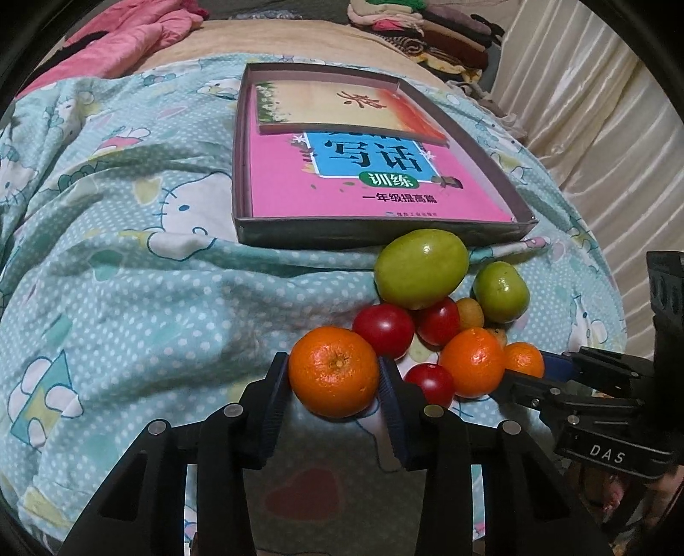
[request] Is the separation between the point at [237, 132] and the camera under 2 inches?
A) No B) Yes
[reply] A)
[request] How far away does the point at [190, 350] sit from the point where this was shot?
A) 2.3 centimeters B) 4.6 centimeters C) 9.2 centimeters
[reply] C)
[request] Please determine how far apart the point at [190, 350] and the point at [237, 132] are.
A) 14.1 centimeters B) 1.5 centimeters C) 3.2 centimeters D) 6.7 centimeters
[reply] A)
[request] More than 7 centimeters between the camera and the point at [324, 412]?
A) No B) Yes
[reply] B)
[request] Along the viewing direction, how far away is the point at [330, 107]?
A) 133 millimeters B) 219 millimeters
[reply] B)
